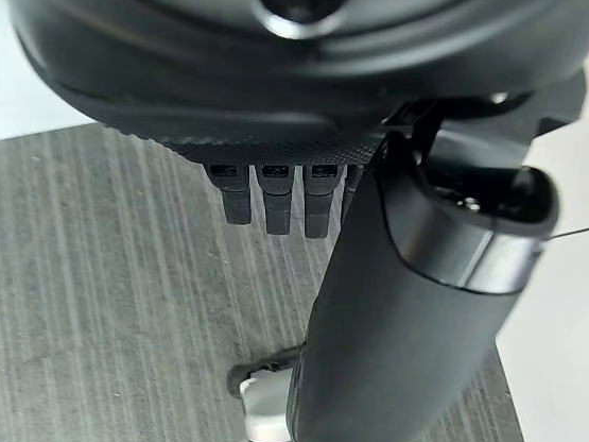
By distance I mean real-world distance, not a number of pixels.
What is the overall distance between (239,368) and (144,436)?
0.180m

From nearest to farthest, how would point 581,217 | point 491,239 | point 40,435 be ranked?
point 491,239
point 581,217
point 40,435

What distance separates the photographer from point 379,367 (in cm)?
6.1

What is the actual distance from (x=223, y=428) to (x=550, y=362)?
1.701 ft

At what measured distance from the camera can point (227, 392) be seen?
0.539 meters

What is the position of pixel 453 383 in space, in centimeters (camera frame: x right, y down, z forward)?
(3.1, 3.1, 6.1)

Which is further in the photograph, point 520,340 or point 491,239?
point 520,340

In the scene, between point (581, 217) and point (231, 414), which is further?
point (231, 414)

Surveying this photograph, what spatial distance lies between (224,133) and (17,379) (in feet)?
2.258

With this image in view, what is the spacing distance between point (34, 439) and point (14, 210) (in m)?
0.379

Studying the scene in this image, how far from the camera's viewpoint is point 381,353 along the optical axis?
6.0 centimetres

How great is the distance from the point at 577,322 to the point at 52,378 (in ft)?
2.581

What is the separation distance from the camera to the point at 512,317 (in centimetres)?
53.4

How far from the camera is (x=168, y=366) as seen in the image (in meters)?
0.541

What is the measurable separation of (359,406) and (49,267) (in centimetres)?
65.7

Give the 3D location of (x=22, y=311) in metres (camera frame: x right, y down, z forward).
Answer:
(-0.454, 0.152, 0.543)

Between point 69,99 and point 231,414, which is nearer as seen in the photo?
point 69,99

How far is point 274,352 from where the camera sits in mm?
554

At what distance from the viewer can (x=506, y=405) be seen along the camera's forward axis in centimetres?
55.9

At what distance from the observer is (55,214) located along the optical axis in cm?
57.6

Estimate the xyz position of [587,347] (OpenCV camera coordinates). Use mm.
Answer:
(380, 165, 407)

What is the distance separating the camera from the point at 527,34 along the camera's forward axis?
1.68 inches

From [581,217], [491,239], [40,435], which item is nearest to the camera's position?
[491,239]
